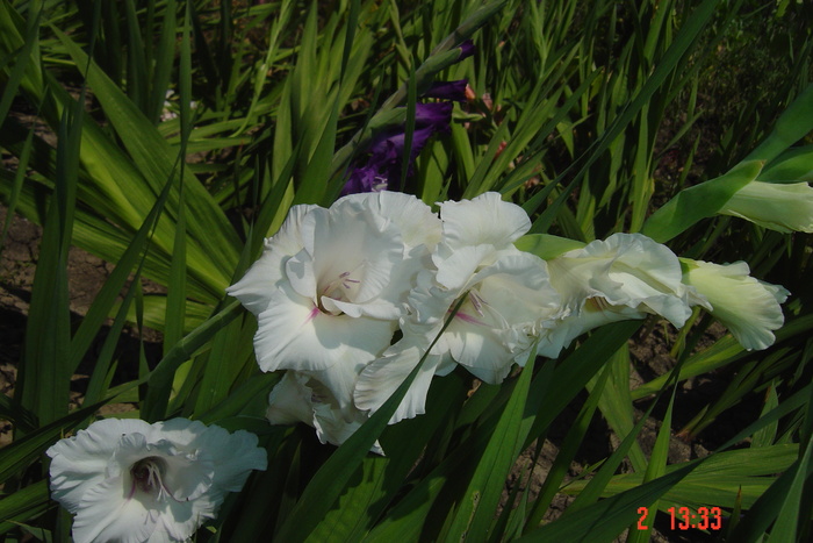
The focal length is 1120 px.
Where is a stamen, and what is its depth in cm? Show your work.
Position in the image: (150, 478)
Edge pixels: (138, 461), (178, 501)
Apparent size = sqrt((178 - 138)**2 + (501 - 461)**2) = 57 px
Actual size ~ 3.3 cm
Distance from the camera = focal length * actual size / apparent size = 1120 * 3.3 / 57 = 64.8 cm
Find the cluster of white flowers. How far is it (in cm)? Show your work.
Position in the image: (437, 266)
Edge pixels: (232, 294), (781, 290)
Apparent size = sqrt((781 - 232)**2 + (294 - 290)**2) = 549 px
Actual size ~ 28.8 cm
Distance from the camera = focal length * actual size / apparent size = 1120 * 28.8 / 549 = 58.8 cm
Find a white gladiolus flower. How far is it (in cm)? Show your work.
Position in the image: (480, 314)
Edge pixels: (391, 421), (526, 214)
Apparent size = sqrt((526 - 391)**2 + (421 - 214)**2) = 247 px
Actual size ~ 13.0 cm
Distance from the camera = focal length * actual size / apparent size = 1120 * 13.0 / 247 = 58.9 cm
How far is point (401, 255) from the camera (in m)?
0.587
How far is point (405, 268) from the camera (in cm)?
59.2
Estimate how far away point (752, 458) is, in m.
0.922
